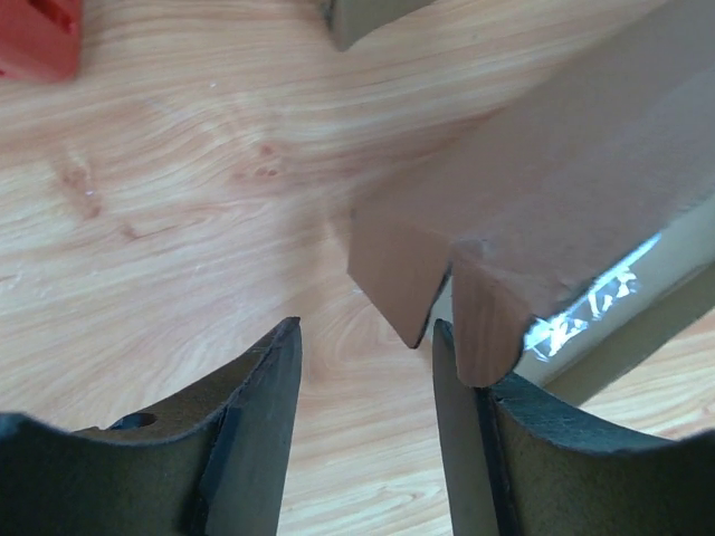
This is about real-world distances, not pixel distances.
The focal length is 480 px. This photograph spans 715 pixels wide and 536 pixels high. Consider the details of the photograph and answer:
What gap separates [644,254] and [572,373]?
78 millimetres

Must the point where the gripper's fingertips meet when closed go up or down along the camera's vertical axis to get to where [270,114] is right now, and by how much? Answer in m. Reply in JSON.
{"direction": "up", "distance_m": 0.095}

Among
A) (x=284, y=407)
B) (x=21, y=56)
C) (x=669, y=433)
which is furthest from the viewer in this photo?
(x=669, y=433)

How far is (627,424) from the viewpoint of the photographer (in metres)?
0.271

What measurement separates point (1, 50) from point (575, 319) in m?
0.278

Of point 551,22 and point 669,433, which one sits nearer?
point 551,22

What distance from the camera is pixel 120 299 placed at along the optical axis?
0.241 m

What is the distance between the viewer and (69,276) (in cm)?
23.8

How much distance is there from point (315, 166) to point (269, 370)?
0.161 meters

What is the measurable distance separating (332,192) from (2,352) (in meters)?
0.180

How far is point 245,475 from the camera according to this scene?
0.083 metres

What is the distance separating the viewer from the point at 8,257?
9.26 inches

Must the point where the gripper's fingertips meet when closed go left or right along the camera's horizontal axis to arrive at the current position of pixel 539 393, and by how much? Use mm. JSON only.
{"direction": "right", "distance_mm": 32}

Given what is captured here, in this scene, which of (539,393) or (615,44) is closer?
(539,393)

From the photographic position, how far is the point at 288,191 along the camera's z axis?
246mm

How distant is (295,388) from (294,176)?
0.137 meters

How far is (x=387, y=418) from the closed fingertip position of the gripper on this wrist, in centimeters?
12.6

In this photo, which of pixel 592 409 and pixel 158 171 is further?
pixel 592 409

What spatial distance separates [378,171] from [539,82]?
0.325 feet

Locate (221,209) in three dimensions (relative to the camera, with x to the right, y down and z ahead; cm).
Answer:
(-6.8, -2.9, 24.3)

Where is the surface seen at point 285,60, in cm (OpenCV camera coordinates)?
(-3.6, -10.3, 24.1)

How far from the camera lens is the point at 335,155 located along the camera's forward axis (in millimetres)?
247

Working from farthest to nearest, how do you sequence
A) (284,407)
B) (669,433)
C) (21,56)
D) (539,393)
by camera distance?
(669,433) > (21,56) > (284,407) > (539,393)

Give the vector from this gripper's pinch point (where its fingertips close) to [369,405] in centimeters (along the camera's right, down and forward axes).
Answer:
(0.4, 5.5, 10.7)

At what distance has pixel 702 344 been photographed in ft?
0.895

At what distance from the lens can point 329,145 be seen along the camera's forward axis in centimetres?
24.6

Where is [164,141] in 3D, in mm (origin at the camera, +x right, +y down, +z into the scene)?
(-94, -62, 239)
